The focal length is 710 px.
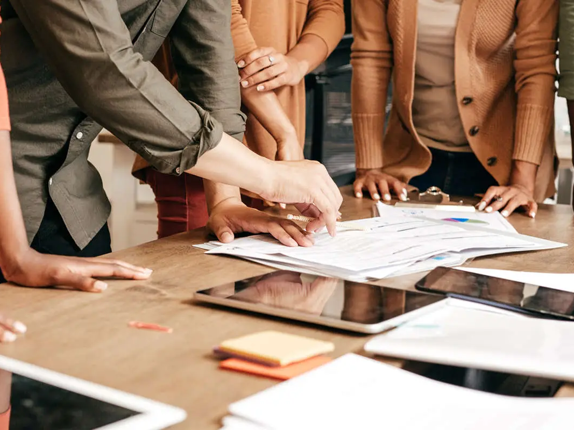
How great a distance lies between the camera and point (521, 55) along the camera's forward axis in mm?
1738

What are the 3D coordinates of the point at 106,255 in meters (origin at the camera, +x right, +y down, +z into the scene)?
(-0.26, 0.06, 1.03)

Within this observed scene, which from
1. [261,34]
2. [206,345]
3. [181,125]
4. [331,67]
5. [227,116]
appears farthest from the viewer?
[331,67]

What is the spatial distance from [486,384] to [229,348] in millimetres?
330

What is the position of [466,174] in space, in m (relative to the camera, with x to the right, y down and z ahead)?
(0.48, -0.11, 1.90)

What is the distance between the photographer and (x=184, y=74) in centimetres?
132

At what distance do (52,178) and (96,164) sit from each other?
7.29 feet

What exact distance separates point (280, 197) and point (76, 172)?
0.44 m

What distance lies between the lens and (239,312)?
2.51 ft

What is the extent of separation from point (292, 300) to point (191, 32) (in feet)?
2.14

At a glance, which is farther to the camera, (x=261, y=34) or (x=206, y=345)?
(x=261, y=34)

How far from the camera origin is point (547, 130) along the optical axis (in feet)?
5.75

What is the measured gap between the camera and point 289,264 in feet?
3.28

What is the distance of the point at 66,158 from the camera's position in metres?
1.22

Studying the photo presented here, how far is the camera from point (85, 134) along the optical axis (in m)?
1.22

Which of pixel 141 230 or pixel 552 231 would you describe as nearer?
pixel 552 231

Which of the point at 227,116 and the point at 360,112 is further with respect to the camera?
the point at 360,112

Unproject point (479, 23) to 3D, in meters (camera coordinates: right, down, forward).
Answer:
(0.48, -0.48, 1.77)

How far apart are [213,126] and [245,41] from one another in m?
0.64

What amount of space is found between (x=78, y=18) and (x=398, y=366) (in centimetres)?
56

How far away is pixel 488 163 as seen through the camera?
5.94 feet

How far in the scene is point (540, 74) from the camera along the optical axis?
5.61 ft

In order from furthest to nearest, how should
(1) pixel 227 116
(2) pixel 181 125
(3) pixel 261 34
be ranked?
(3) pixel 261 34 > (1) pixel 227 116 > (2) pixel 181 125
